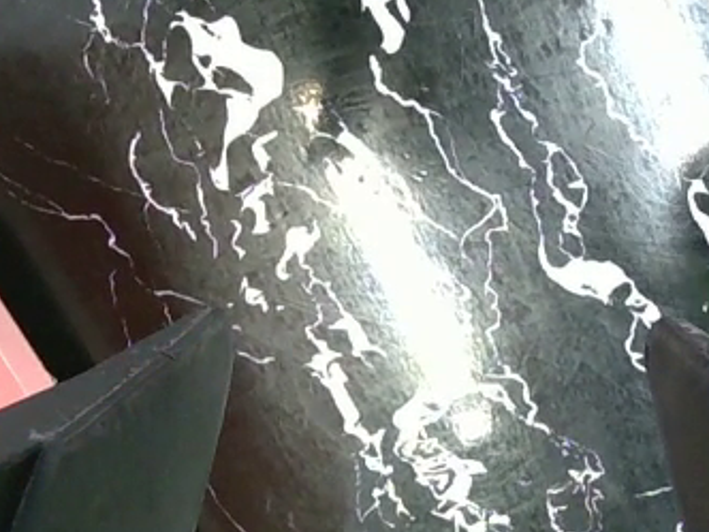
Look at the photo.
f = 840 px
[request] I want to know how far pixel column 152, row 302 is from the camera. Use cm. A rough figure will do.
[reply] Around 31 cm
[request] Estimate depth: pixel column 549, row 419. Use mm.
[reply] Around 310 mm
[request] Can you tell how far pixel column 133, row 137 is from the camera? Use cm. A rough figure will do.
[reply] Around 29 cm
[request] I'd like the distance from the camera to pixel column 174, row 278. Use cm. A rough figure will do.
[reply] Around 30 cm
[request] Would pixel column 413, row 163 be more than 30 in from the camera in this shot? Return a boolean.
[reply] False
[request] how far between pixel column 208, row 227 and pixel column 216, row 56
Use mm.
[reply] Around 59 mm
